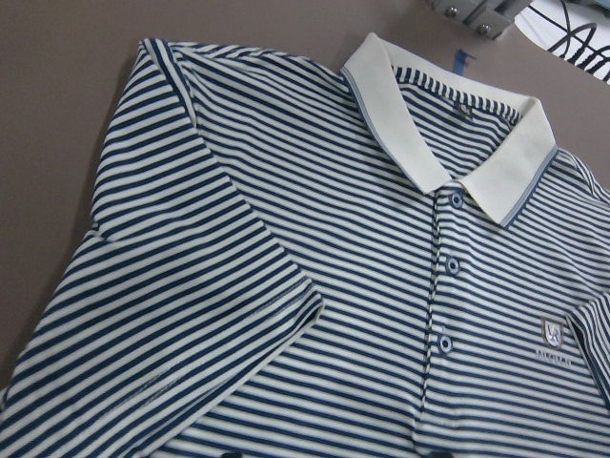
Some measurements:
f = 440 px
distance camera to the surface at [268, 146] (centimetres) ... 27.4
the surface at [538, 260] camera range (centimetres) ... 33.7
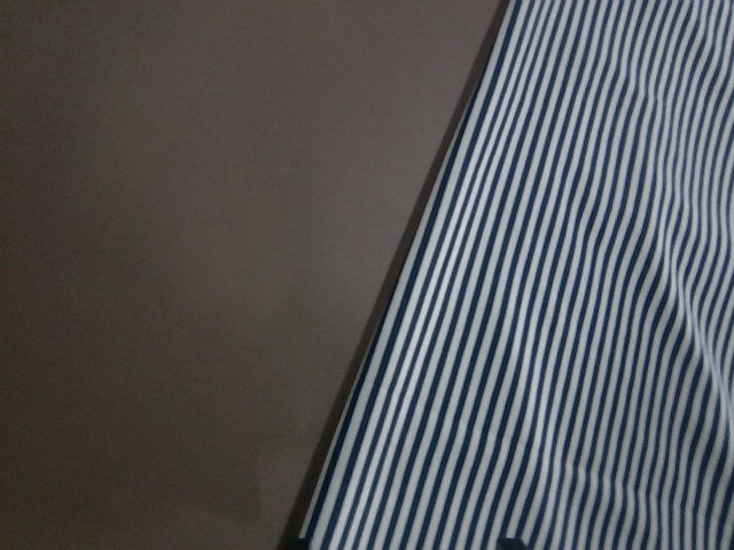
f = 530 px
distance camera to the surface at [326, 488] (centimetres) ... 17.8
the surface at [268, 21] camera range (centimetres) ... 20.1
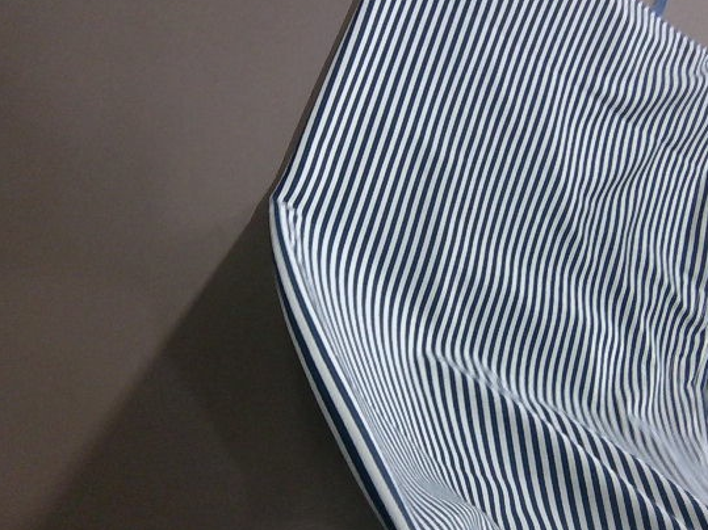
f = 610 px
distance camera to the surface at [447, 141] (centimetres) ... 34.8
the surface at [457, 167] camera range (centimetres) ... 35.0
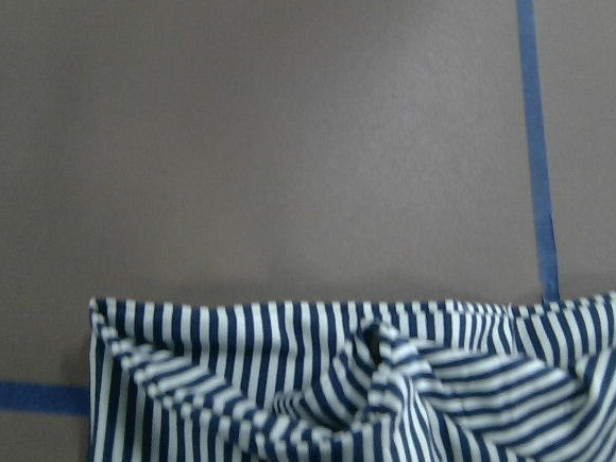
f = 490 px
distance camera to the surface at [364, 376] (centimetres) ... 18.7
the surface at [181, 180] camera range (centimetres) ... 21.1
